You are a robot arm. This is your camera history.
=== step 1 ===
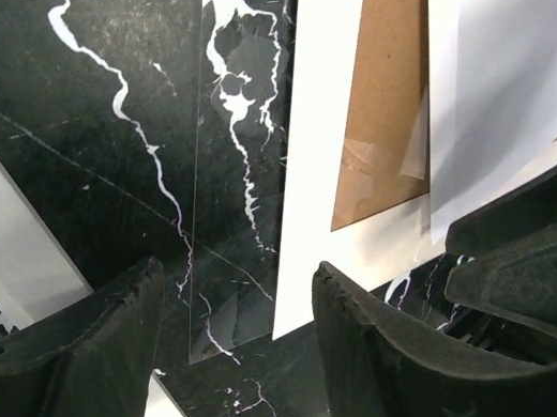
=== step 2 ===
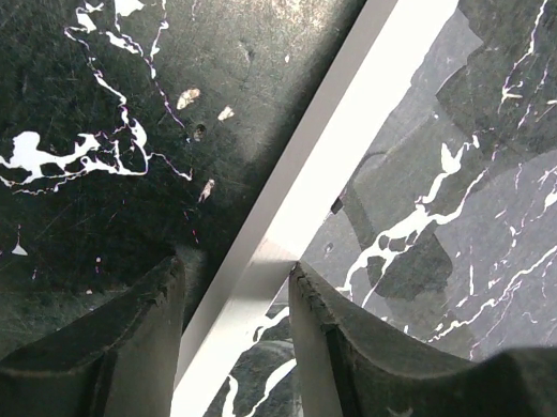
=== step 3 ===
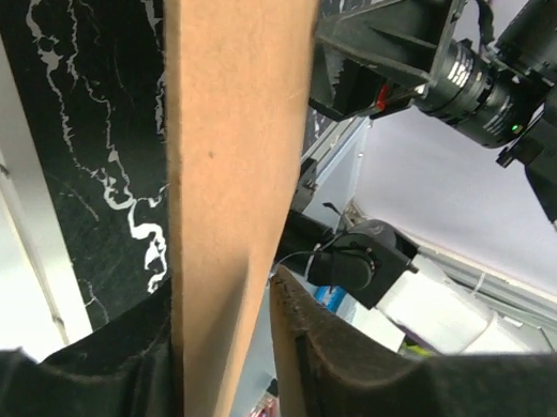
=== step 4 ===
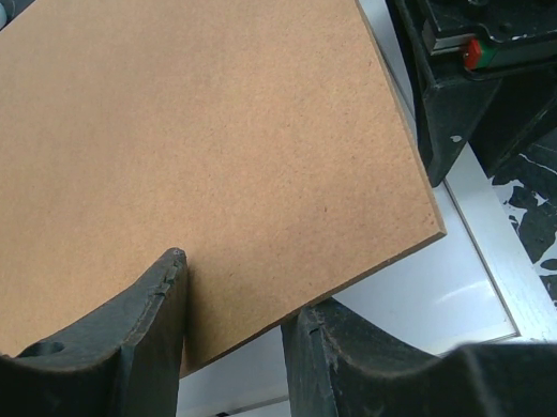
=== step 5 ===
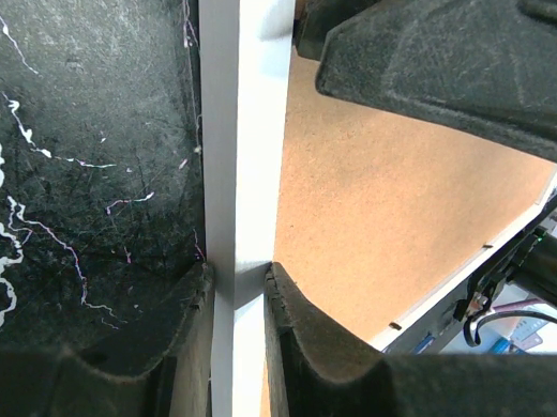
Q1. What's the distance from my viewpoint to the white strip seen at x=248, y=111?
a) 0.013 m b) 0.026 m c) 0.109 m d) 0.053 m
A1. c)

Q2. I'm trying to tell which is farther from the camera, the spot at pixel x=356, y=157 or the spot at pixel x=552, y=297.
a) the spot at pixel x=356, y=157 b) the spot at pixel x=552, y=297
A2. b)

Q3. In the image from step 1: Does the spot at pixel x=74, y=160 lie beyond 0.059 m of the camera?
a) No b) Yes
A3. b)

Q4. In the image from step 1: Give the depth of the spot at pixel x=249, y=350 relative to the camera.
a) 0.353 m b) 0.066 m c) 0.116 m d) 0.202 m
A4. d)

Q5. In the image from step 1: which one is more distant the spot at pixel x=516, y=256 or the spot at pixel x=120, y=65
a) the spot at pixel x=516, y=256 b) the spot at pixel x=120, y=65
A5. a)

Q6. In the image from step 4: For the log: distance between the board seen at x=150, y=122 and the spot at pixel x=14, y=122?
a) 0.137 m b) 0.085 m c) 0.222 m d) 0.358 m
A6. a)

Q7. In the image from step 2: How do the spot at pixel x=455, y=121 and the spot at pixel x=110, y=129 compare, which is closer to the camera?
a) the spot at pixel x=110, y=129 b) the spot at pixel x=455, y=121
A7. a)

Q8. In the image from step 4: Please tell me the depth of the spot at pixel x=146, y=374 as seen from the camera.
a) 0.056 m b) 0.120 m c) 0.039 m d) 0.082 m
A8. d)

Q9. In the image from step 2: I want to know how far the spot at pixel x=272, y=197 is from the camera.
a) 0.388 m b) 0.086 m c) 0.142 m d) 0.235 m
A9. c)

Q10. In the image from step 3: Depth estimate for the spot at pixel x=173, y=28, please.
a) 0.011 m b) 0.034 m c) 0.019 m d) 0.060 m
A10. d)

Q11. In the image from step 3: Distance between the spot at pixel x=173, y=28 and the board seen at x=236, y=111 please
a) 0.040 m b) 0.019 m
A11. a)

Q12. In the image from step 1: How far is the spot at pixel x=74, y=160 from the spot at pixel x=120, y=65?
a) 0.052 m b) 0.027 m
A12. b)

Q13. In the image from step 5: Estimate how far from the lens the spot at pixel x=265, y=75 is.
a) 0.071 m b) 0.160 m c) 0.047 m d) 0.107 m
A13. d)

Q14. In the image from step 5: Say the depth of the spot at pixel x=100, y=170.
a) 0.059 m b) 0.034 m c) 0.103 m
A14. c)

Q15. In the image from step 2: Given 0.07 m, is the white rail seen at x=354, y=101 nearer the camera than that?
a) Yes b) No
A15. b)

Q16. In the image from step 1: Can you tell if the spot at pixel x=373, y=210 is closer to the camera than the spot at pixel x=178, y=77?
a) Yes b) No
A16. b)

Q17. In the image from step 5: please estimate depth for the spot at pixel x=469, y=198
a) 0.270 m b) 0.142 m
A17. a)

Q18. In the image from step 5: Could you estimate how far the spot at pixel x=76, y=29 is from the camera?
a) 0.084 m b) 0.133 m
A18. a)

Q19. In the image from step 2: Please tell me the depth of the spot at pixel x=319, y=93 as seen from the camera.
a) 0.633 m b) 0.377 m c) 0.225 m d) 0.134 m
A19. d)

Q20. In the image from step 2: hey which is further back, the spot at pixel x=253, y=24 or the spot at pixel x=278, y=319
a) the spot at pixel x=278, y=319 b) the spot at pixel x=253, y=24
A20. a)

